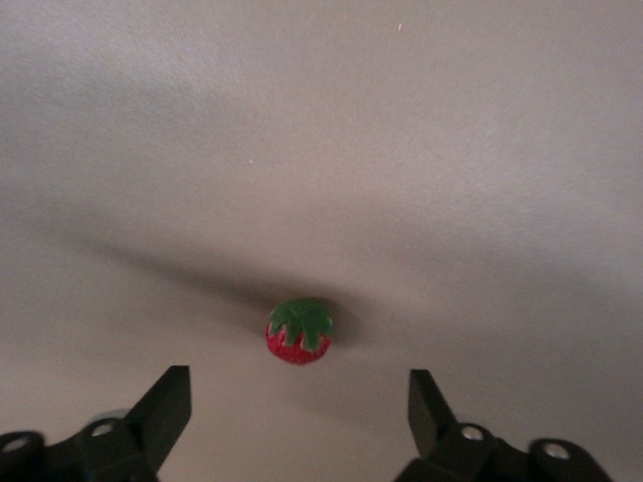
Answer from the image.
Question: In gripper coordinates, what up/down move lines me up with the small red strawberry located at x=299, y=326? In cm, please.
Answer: 2.3 up

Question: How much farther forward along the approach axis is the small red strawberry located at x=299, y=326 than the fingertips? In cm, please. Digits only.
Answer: 1.8

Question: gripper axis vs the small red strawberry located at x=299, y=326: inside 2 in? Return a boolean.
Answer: true

